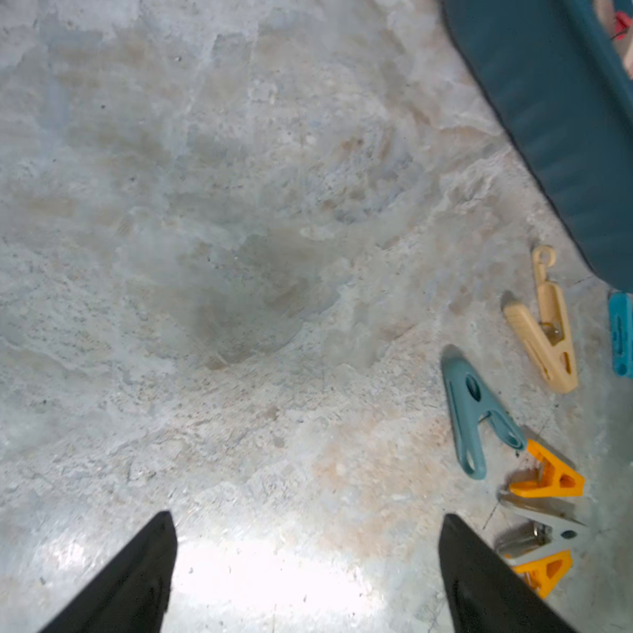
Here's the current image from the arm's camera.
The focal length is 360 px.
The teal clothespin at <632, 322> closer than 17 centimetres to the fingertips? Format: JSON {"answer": false}
